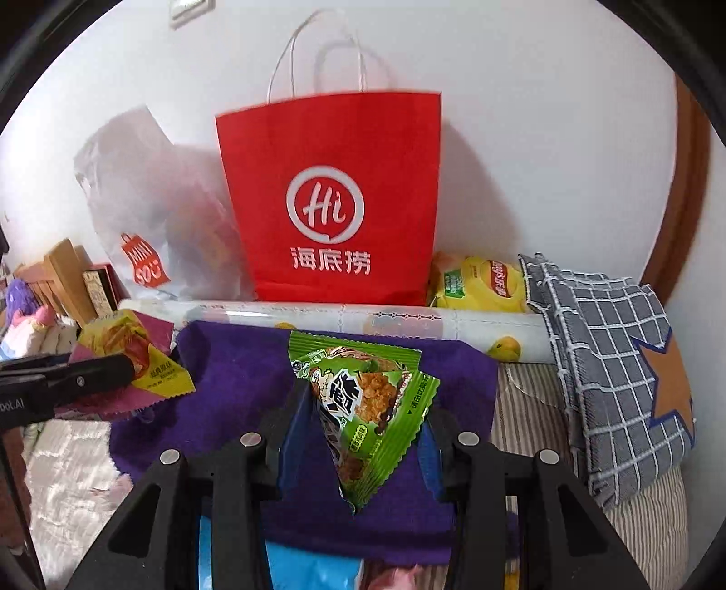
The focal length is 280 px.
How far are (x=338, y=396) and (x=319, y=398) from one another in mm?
10

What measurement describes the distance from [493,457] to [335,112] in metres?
0.27

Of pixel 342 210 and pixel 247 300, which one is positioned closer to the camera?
pixel 342 210

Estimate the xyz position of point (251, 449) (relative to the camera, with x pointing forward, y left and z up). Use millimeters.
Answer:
(72, 32, -40)

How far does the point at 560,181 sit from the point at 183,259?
0.53 m

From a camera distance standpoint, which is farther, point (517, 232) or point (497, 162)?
point (517, 232)

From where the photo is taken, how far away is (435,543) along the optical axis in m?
0.14

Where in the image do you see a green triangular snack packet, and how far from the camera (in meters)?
(368, 404), 0.093 meters

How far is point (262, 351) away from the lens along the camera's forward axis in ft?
1.02

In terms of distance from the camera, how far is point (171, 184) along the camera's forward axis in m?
0.27

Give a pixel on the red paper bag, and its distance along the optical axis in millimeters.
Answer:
(331, 195), 261 millimeters

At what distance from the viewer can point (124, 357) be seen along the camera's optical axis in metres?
0.12

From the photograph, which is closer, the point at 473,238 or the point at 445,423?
the point at 445,423

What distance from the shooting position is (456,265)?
1.185 ft

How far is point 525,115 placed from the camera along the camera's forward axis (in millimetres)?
241

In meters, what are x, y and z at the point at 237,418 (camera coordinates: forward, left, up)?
(0.250, 0.123, -0.104)

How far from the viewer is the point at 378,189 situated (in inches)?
9.71

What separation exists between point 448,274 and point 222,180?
0.36 meters

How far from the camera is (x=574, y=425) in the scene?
7.61 inches
